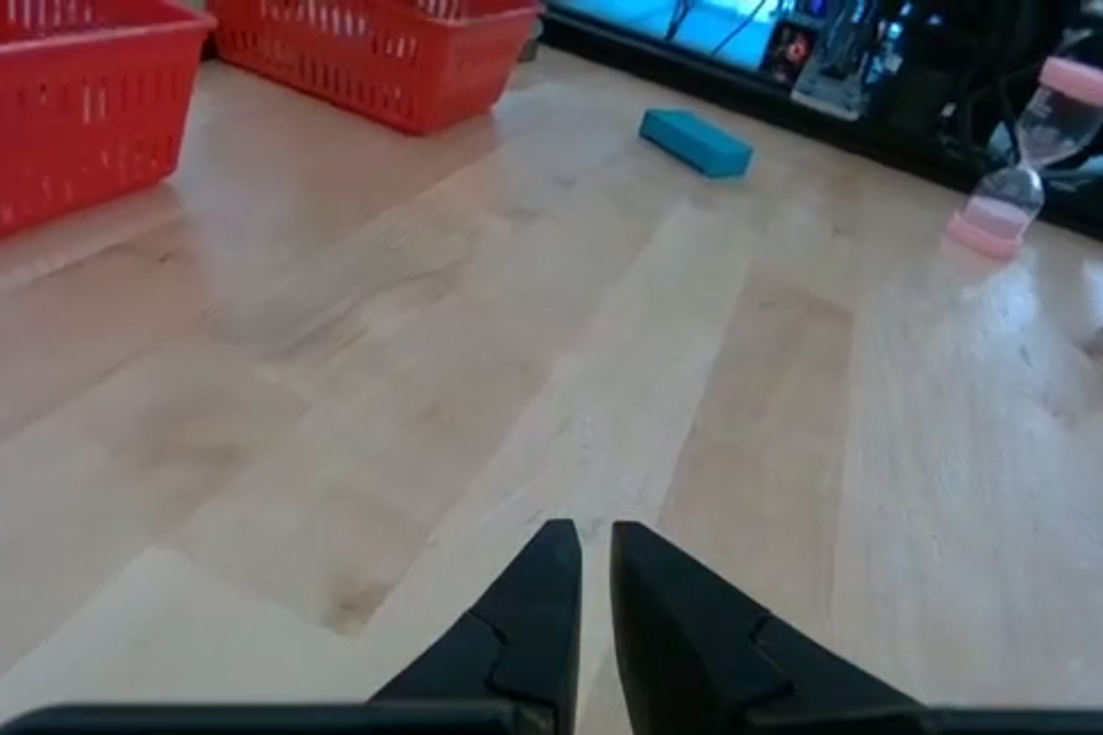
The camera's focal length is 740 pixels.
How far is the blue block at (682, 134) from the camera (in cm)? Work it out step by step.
Physical size ~ 6.7 cm
Opposite edges: (647, 114), (744, 170)
Apparent size = sqrt((744 - 647)**2 + (170 - 114)**2) = 112 px
Distance from the camera = focal length * physical size / apparent size = 740 * 6.7 / 112 = 44.3 cm
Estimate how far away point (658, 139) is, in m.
0.439
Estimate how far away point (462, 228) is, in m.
0.297
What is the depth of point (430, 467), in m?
0.187
